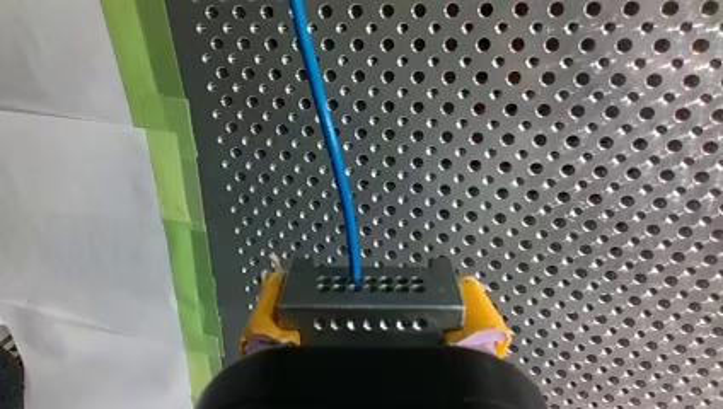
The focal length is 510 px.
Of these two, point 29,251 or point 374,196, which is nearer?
point 374,196

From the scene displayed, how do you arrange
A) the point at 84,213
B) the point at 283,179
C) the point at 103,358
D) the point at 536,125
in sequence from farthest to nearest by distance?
the point at 103,358 > the point at 84,213 > the point at 283,179 > the point at 536,125

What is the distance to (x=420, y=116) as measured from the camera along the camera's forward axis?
350 mm

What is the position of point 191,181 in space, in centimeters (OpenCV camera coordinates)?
(-14.0, -3.1, 42.0)

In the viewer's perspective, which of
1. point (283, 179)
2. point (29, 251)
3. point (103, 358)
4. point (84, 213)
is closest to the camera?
point (283, 179)

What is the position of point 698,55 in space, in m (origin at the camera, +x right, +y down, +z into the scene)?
(0.192, -0.094, 0.295)

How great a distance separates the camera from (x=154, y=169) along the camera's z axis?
0.424 m

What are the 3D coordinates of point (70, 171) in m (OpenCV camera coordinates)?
(-0.256, -0.042, 0.452)

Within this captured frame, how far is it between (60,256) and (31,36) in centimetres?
22.3

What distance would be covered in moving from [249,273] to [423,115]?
0.212 m

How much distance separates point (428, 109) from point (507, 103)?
0.051 meters

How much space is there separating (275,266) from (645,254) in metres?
0.285

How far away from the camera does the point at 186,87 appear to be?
0.380m

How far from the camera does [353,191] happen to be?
1.278 ft

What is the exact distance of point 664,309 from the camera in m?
0.378

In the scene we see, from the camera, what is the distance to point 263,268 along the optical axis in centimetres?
44.7

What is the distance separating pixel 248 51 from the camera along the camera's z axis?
1.166 feet

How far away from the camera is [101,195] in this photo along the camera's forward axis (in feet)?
1.495

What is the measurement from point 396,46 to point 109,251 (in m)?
0.338

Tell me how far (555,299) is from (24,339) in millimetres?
613

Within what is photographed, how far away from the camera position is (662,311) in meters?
0.379

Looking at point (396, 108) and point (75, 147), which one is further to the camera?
point (75, 147)

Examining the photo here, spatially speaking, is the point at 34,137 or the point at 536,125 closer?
the point at 536,125
